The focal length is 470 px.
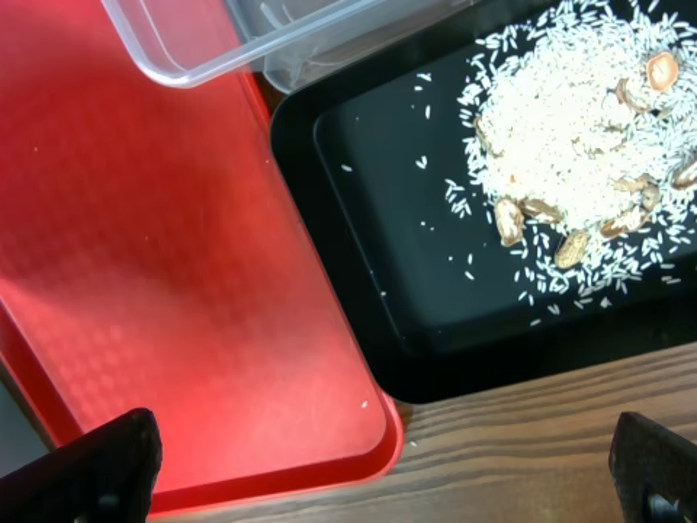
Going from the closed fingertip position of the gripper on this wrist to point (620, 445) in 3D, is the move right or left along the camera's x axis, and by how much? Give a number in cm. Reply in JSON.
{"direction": "right", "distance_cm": 4.6}

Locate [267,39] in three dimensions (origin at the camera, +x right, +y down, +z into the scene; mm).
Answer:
(-29, -79, 171)

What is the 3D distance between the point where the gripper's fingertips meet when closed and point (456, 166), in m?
0.195

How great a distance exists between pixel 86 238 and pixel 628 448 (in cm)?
36.1

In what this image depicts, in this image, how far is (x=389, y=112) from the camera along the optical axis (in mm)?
261

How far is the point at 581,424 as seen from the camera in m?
0.288

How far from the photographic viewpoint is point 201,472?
39.6cm

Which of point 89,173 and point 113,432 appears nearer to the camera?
point 113,432

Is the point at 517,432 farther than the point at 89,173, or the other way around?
the point at 89,173

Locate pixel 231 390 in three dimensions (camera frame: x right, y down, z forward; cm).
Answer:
(-8.6, 9.6, 35.8)

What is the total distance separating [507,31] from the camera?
232 millimetres

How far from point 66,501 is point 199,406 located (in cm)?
31.8

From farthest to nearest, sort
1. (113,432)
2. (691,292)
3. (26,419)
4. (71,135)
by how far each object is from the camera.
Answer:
(26,419) > (71,135) > (691,292) > (113,432)

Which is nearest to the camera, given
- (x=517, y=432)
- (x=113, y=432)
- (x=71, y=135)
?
(x=113, y=432)

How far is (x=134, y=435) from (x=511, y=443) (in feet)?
0.914

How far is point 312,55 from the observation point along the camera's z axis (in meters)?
0.259

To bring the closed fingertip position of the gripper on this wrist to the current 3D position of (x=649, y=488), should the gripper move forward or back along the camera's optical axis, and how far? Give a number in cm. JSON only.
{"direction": "back", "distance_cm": 1.7}

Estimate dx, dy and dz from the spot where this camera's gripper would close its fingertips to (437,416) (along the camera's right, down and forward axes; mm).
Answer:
(54, 70, 221)

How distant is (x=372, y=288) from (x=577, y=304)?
0.401ft

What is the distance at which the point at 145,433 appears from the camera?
0.093 meters

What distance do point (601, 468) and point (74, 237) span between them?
0.397 metres

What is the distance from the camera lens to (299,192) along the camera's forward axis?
263mm

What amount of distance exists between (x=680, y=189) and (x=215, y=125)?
0.864 ft

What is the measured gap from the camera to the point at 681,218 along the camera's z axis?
234mm

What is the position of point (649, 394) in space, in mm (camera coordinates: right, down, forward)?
(182, 80, 270)

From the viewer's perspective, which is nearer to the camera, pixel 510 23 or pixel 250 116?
pixel 510 23

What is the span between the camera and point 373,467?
0.330 metres
